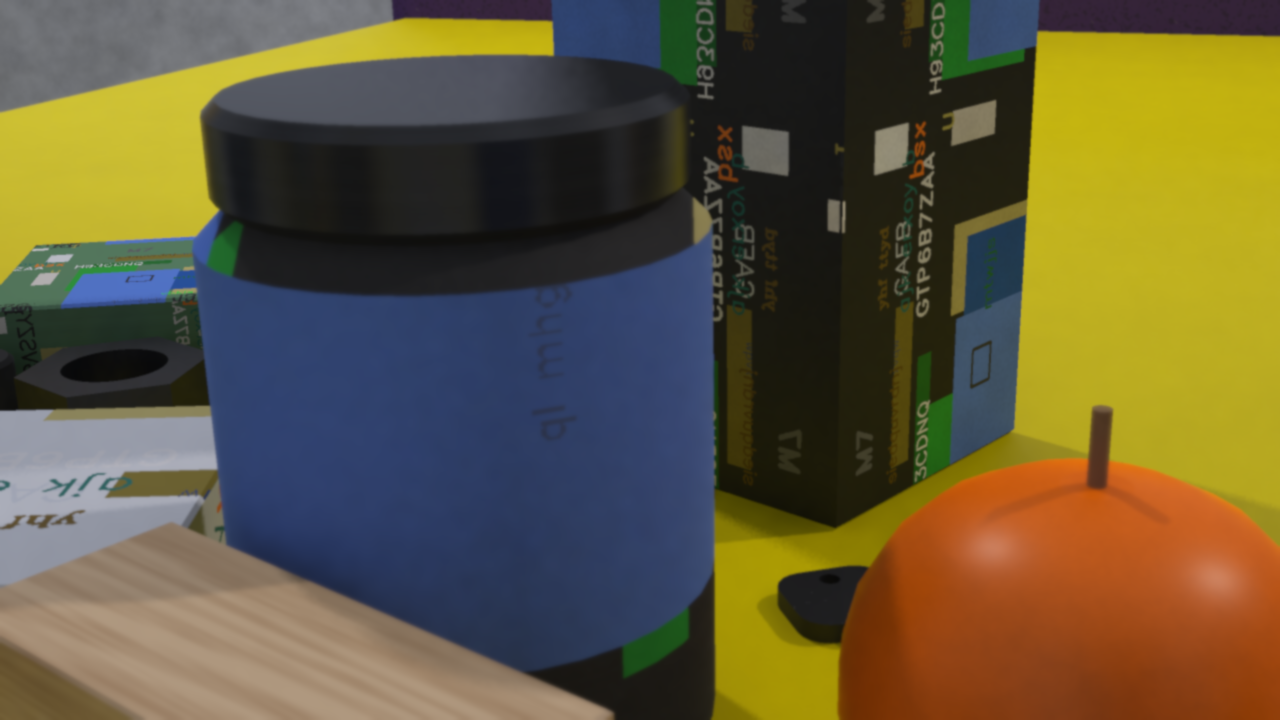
the depth at pixel (1229, 218)? Reply in plain English.
About 56.4 centimetres from the camera.

the depth at the jar at pixel (473, 358)? Reply in plain English.
About 19.3 centimetres from the camera.

the depth at pixel (617, 74)? Reply in plain English.
About 22.5 centimetres from the camera.

the depth at pixel (684, 13)? Reply in plain English.
About 31.3 centimetres from the camera.

